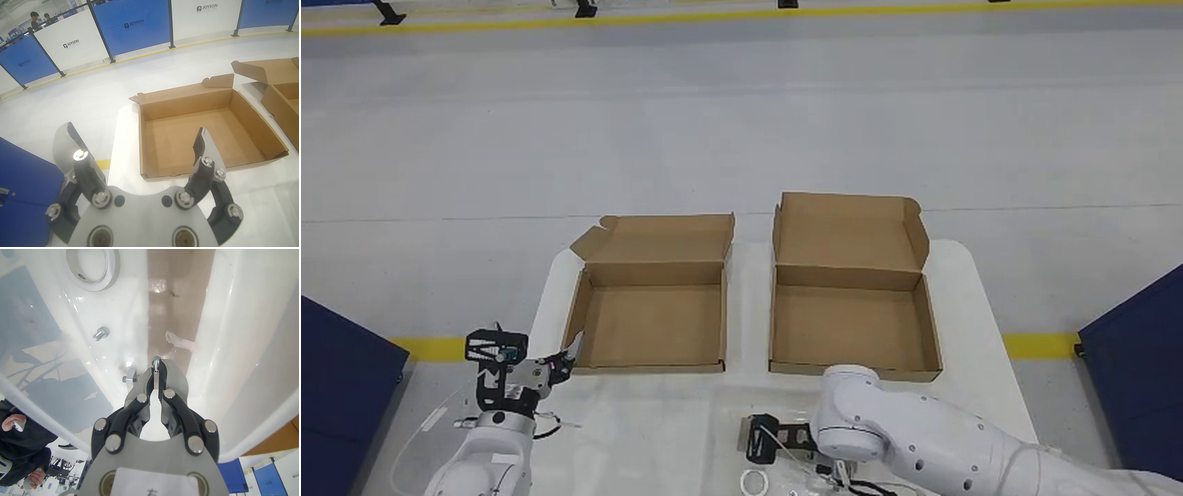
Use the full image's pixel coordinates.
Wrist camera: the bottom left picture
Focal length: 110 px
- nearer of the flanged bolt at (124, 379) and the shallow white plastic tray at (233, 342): the shallow white plastic tray
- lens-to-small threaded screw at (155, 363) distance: 12.6cm
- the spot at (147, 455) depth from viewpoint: 5.5cm
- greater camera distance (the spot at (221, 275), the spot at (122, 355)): the spot at (122, 355)
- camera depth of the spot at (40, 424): 9.0cm
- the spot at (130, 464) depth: 5.1cm
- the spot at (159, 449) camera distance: 5.7cm
